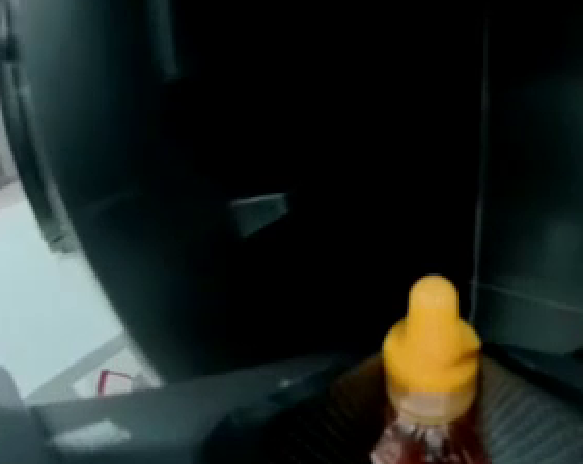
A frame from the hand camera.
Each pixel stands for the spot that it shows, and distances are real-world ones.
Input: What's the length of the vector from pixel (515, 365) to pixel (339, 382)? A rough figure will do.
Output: 5 centimeters.
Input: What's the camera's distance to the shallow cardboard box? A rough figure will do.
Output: Can't see any shallow cardboard box.
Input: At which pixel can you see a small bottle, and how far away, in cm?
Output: (432, 427), 10 centimeters
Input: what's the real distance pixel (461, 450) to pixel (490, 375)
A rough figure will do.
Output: 4 centimeters.
